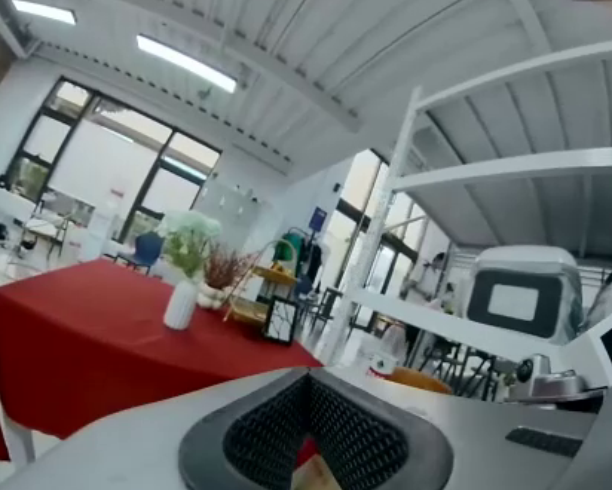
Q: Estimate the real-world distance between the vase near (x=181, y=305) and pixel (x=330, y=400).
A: Approximately 0.49 m
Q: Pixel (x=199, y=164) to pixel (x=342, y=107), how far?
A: Approximately 2.59 m
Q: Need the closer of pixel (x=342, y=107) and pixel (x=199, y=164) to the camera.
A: Pixel (x=342, y=107)
